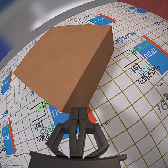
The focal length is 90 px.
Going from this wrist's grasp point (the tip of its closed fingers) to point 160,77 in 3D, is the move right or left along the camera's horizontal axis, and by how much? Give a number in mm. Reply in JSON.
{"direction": "right", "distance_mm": 213}

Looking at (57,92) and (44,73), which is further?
(44,73)

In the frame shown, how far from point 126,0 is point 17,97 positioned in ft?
3.040

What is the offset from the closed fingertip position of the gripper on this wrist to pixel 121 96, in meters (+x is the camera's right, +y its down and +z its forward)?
(0.094, -0.014, 0.061)

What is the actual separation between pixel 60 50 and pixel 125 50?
197mm

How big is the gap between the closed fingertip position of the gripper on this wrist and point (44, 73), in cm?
9.9

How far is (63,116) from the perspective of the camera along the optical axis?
8.40 inches

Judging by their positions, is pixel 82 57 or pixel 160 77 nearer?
pixel 82 57

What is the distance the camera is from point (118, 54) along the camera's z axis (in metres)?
0.251

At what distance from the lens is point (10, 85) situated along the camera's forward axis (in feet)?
1.162

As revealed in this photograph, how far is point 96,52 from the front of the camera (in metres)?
0.154

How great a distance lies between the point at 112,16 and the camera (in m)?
0.375

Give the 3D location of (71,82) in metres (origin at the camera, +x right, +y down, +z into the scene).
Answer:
(-0.020, -0.002, 0.138)

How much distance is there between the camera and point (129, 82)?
0.205m

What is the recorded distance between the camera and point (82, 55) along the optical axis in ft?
0.520

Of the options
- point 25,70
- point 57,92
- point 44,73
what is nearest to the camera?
point 57,92

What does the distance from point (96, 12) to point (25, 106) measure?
62.9 centimetres

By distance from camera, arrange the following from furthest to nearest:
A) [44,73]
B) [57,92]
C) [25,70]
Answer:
[25,70] > [44,73] > [57,92]

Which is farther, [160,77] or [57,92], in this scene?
[160,77]

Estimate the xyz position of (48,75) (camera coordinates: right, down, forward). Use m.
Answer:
(-0.067, -0.017, 0.161)

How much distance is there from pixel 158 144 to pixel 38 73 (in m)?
0.305

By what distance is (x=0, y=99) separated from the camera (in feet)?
1.139

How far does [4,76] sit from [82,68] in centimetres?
60.9

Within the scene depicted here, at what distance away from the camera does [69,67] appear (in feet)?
0.504

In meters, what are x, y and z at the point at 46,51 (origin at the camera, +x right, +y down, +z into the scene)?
(-0.092, -0.080, 0.202)

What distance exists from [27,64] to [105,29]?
0.703 ft
